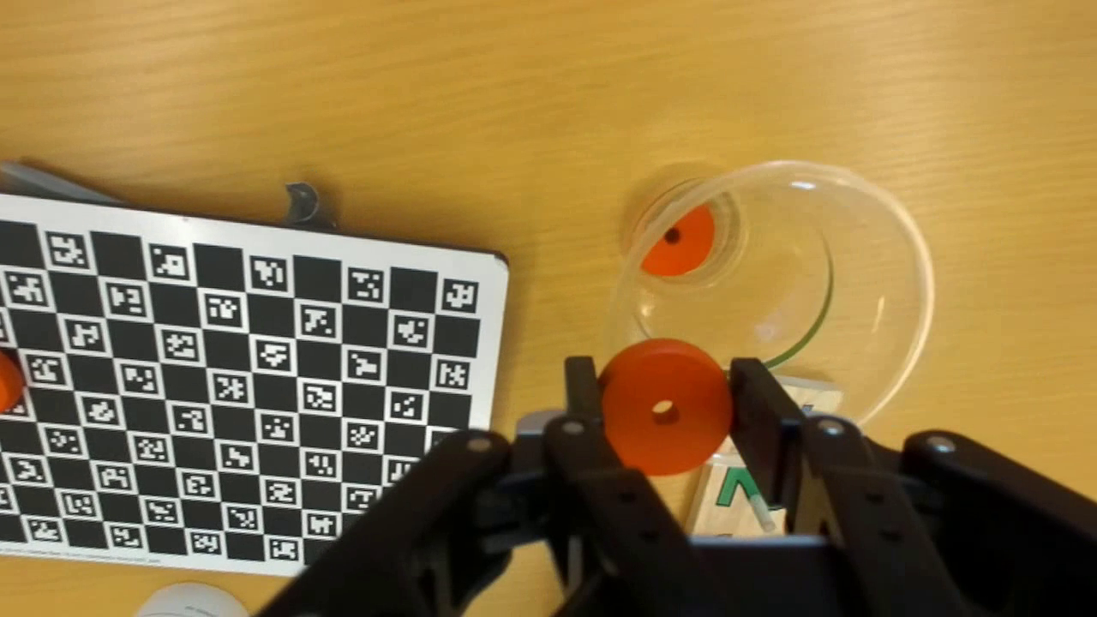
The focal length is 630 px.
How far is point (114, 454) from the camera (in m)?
0.305
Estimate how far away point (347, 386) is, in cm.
29.0
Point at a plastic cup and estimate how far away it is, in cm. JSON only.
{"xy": [858, 256], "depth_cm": 29.1}
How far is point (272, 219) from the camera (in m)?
0.275
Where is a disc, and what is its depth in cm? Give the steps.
Pixel: (666, 377)
Opposite edges: (657, 339), (676, 474)
Span in pixels = sqrt((676 - 657)^2 + (474 - 339)^2) = 136 px
Real span: about 3.7 cm
Depth = focal length * real span / span in pixels = 630 * 3.7 / 136 = 17.1 cm
